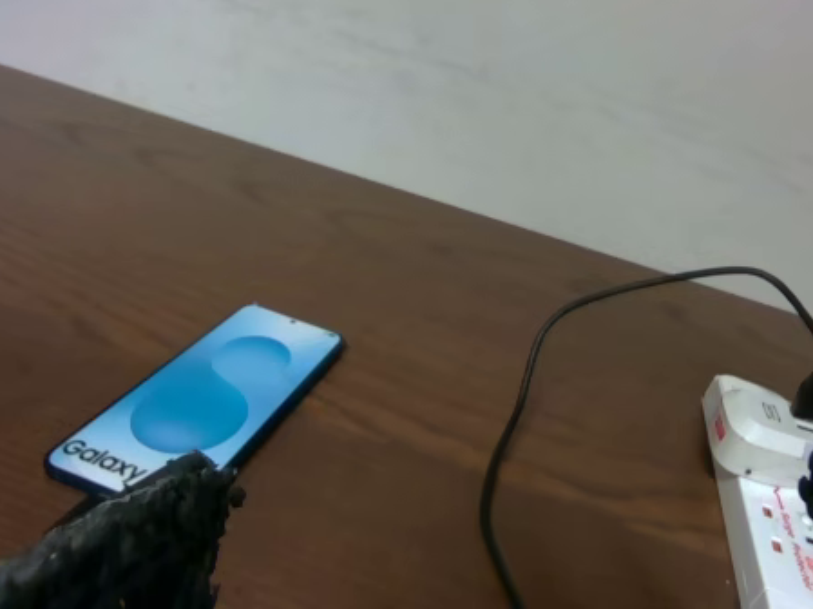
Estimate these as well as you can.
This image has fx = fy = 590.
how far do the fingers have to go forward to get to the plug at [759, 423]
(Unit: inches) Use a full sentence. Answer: For the fingertips to be even with the plug at [759, 423], the arm must advance 7.7 in.
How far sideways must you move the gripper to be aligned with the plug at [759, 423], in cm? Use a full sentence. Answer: The lateral move that lines the hand up with the plug at [759, 423] is 14.7 cm right.
